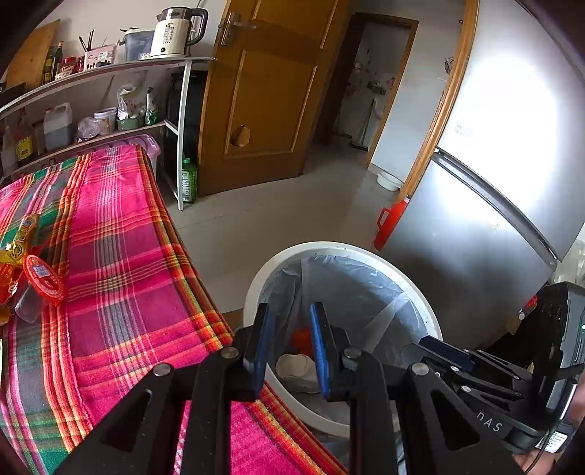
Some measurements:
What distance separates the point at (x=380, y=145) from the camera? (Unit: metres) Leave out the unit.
2.089
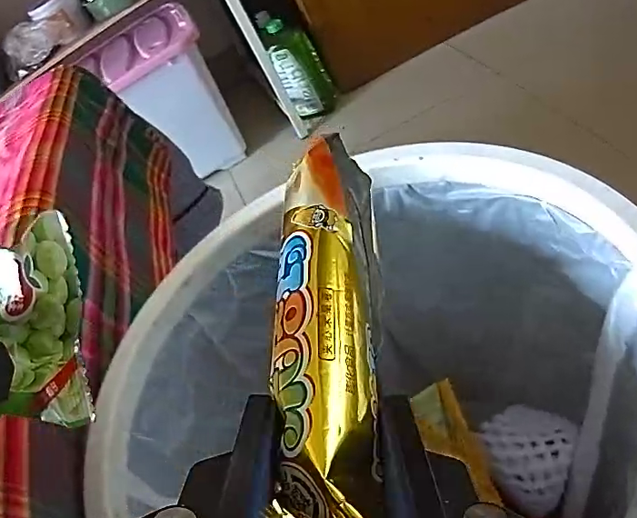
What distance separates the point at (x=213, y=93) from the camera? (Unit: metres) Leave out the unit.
1.076
